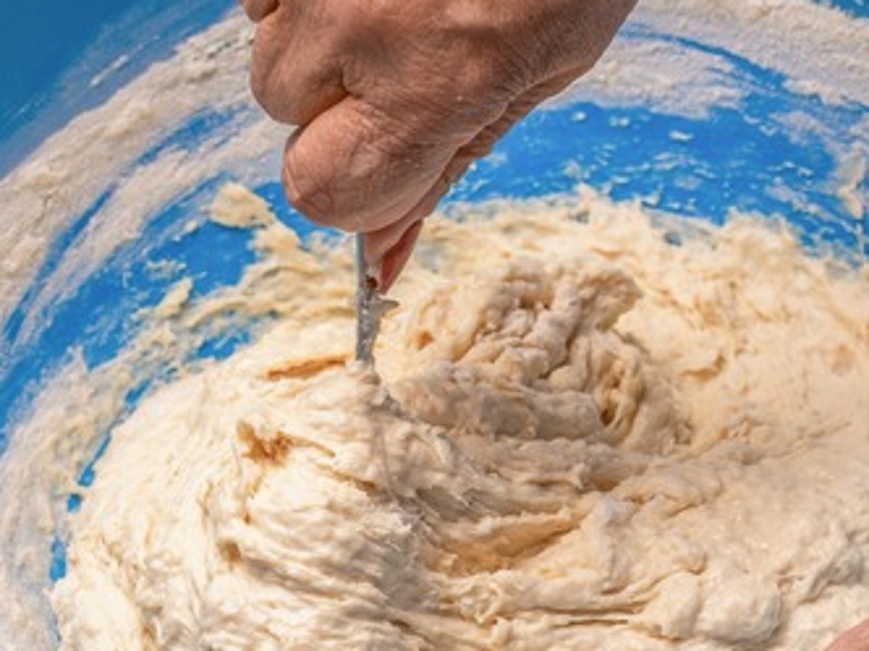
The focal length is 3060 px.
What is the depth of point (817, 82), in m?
0.78
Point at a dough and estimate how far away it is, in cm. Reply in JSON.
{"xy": [532, 505], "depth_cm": 71.0}
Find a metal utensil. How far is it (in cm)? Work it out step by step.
Pixel: (367, 307)
Opposite edges: (359, 233), (370, 367)
Apparent size = √((370 - 359)² + (367 - 233)²) = 134 px
Real size ≈ 3.1 cm
Depth = focal length × real size / apparent size = 3060 × 3.1 / 134 = 70.8 cm
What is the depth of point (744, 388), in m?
0.76
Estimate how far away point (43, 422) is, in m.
0.76
